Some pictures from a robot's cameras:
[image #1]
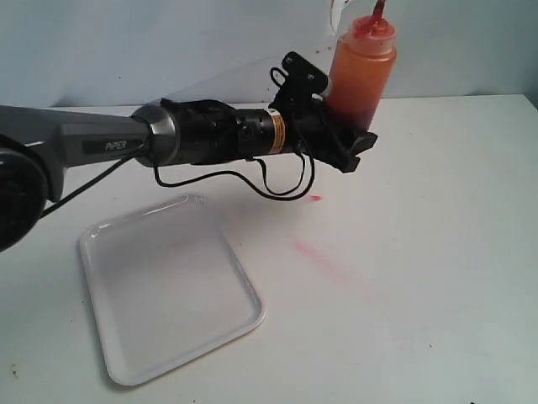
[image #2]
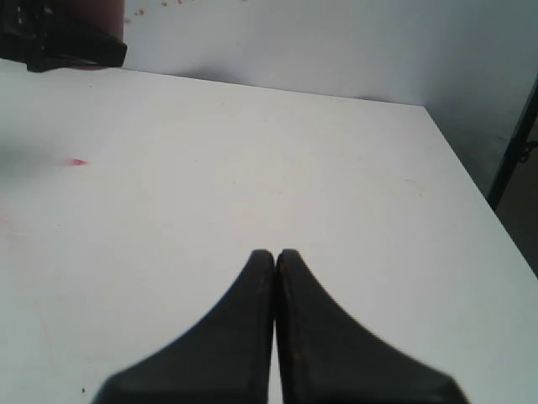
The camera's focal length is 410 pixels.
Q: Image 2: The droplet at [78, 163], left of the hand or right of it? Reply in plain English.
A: To line up with the droplet at [78, 163], the gripper must shift left.
